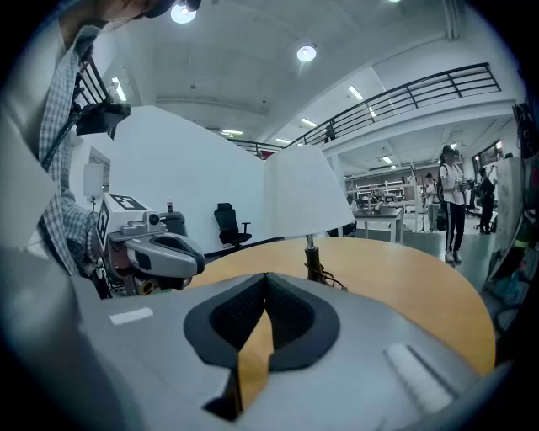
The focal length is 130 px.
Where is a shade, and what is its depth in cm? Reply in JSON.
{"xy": [306, 194], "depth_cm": 19.2}
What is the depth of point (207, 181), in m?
2.31
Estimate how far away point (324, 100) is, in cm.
372.1
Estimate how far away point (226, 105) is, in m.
4.26
